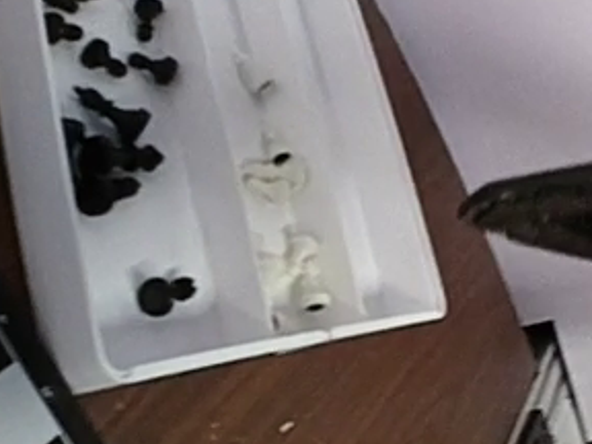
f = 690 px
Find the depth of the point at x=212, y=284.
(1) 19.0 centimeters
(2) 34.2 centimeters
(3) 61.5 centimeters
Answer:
(2)
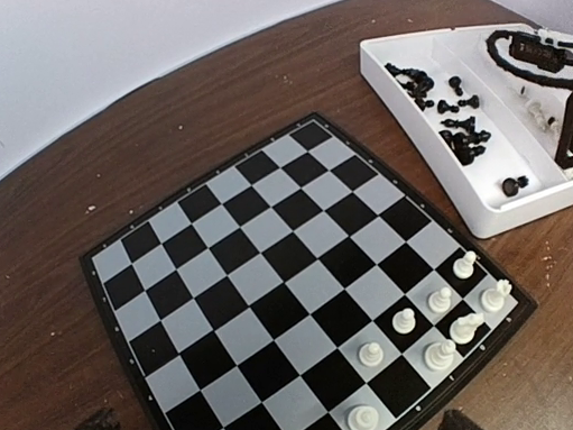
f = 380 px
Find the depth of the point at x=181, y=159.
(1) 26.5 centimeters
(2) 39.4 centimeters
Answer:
(2)
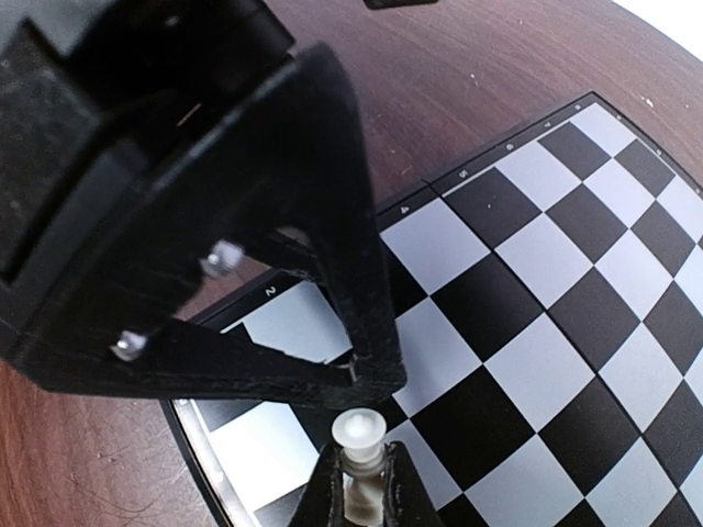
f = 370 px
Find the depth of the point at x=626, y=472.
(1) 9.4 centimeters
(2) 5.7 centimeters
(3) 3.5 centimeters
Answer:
(1)
